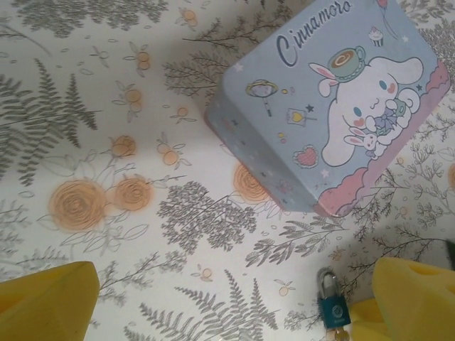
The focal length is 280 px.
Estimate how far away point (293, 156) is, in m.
0.185
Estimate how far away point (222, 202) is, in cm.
24.4
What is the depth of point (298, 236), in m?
0.260
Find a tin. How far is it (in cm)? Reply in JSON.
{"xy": [327, 106], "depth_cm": 19.6}
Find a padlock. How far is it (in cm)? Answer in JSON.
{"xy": [331, 304], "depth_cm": 25.0}
